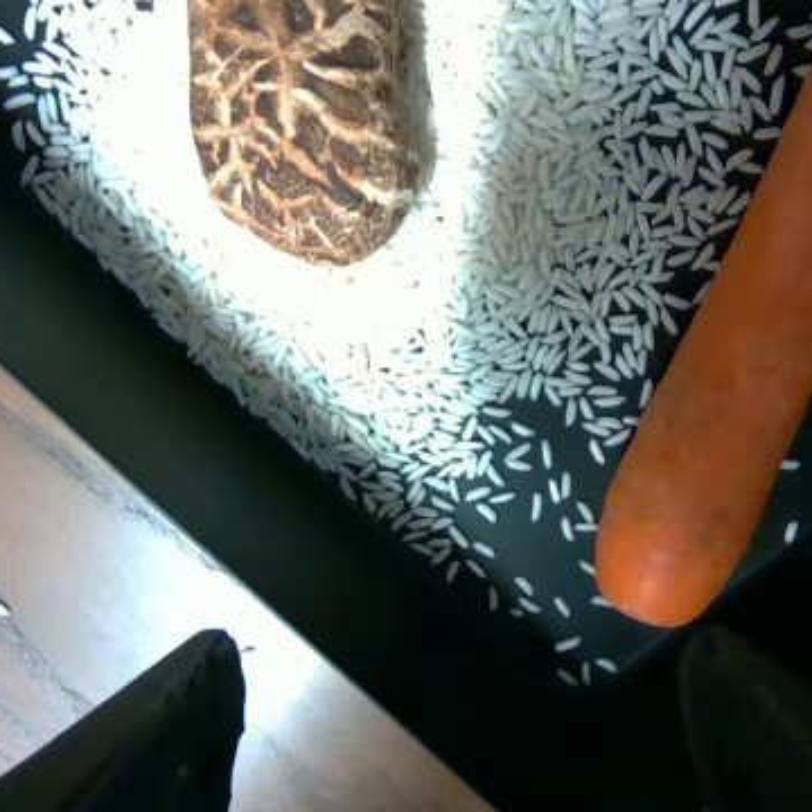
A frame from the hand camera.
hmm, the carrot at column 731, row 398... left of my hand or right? right
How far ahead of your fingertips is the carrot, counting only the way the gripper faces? 5.7 cm
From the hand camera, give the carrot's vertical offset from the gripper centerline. 1.2 cm up
